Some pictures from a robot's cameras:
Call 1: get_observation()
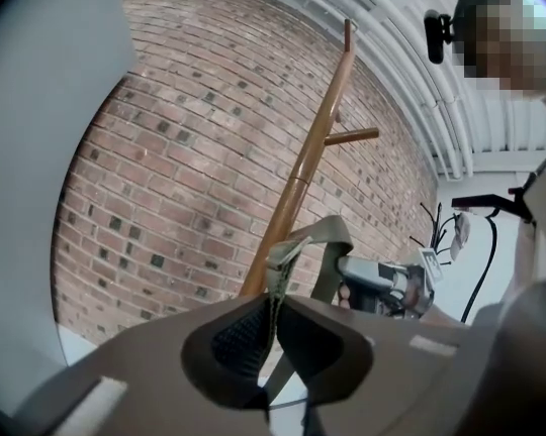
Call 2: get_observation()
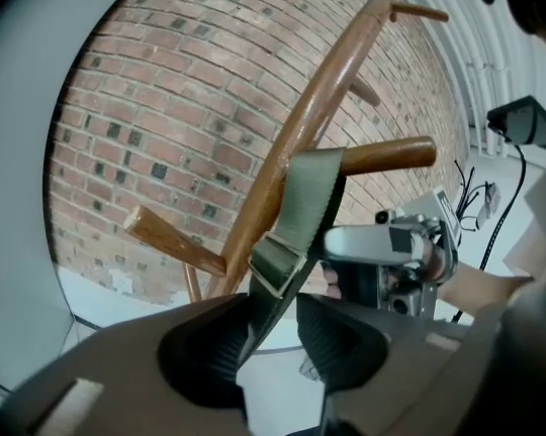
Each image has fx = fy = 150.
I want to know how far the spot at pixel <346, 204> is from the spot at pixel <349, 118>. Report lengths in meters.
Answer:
~0.325 metres.
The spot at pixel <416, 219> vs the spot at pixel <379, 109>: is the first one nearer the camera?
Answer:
Yes.
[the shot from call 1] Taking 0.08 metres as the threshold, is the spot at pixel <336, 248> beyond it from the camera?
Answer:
Yes.
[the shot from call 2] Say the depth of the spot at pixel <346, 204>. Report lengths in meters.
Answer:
~0.584 metres.
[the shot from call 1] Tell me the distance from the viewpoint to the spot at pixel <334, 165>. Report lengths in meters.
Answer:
~0.643 metres.
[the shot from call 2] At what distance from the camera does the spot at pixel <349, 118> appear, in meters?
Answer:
~0.443 metres.
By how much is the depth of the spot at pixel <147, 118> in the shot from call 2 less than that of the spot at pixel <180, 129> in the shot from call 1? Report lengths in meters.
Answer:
0.123 metres.
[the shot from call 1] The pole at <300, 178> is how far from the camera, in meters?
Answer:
~0.201 metres.
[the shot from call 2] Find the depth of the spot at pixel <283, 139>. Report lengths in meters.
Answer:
~0.109 metres.
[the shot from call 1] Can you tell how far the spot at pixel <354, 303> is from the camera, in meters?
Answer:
~0.184 metres.
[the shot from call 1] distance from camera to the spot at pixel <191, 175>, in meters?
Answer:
~0.442 metres.
